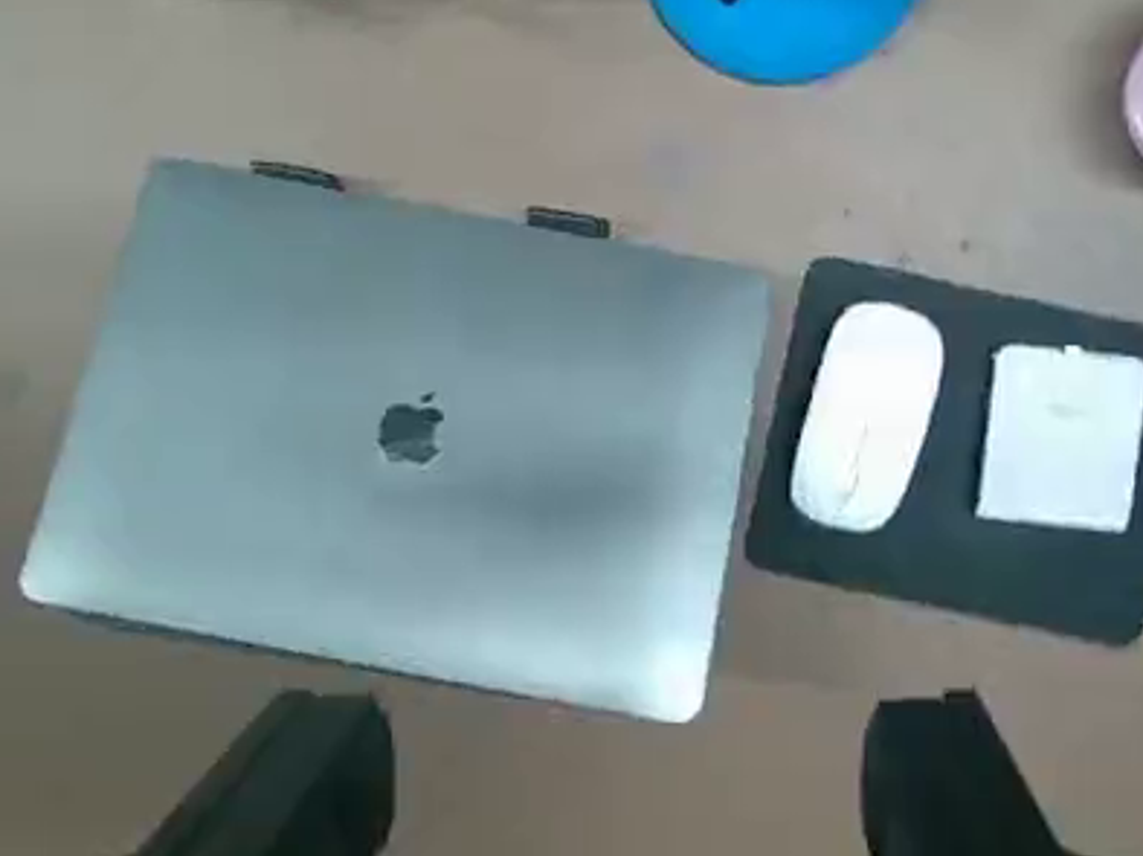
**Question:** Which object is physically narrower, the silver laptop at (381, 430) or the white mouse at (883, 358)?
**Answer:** the white mouse

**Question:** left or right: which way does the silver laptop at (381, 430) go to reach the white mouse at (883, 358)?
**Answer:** right

